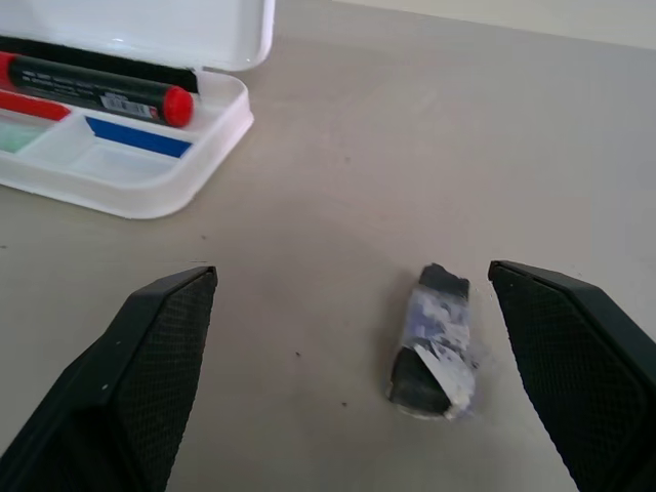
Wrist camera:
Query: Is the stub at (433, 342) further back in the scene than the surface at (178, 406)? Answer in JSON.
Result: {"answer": true}
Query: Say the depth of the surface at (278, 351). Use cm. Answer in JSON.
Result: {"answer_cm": 11.3}
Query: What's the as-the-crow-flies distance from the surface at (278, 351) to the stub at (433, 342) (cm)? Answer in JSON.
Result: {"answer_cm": 4.3}
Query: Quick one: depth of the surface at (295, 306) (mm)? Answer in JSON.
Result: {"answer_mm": 124}
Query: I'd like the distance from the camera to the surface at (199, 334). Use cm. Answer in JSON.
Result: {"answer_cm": 8.7}
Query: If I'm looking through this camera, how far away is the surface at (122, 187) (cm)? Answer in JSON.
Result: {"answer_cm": 14.4}
